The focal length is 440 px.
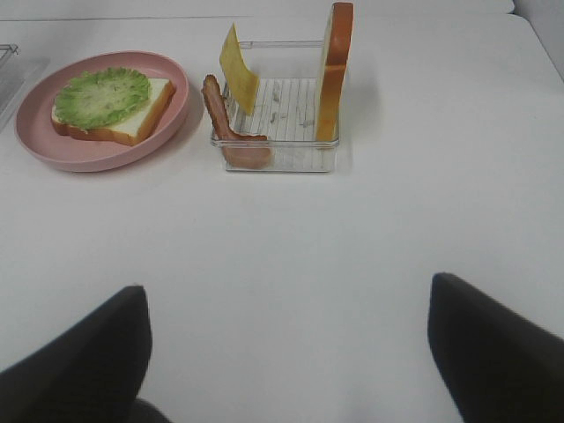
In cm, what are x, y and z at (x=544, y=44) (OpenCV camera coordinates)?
(35.8, -20.6, 60.7)

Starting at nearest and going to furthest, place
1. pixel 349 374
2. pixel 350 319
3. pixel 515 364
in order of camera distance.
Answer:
pixel 515 364 < pixel 349 374 < pixel 350 319

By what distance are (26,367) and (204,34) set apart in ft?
2.175

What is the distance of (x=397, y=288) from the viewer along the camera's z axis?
382mm

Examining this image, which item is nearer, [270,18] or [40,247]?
[40,247]

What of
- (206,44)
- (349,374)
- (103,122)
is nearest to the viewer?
(349,374)

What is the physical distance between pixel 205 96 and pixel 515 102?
0.367 meters

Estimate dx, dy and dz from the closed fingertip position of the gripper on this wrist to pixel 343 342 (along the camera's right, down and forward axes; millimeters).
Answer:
(49, 86, 233)

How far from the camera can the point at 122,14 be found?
733mm

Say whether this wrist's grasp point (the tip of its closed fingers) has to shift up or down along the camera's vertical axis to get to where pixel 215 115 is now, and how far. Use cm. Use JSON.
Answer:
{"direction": "up", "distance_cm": 11.4}

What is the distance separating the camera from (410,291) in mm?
380

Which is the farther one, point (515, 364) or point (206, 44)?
point (206, 44)

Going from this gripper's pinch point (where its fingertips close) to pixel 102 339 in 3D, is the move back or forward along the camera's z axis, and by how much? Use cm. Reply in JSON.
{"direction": "back", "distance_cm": 2.9}

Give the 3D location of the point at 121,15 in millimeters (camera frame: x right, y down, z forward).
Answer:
(-264, -296, 731)

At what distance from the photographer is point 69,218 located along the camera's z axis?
0.456 metres

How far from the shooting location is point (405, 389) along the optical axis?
0.328m

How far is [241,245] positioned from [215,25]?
42.2 centimetres

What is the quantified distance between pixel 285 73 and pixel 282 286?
0.314m

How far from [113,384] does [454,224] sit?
0.383 metres

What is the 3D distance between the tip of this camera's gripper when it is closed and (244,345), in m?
0.256

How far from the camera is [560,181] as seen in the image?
0.448 m

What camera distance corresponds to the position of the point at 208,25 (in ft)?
2.277

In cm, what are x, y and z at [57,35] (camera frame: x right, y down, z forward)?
(-35.3, -25.2, 70.1)

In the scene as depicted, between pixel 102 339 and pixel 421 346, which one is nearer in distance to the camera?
pixel 102 339

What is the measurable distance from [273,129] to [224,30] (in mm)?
247

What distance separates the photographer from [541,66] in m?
0.575

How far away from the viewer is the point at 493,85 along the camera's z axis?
1.823 feet
